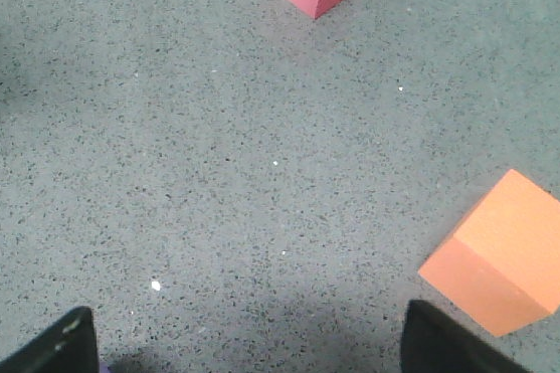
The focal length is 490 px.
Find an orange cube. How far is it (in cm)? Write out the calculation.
Pixel: (504, 264)
Edges: (467, 314), (559, 202)
Apparent size = √((559 − 467)² + (314 − 202)²) = 145 px
Real size ≈ 8.3 cm
Distance from the camera = focal length × real size / apparent size = 490 × 8.3 / 145 = 28.0 cm
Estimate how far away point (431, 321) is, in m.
0.102
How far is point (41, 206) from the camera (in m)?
0.330
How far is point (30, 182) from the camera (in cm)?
33.8
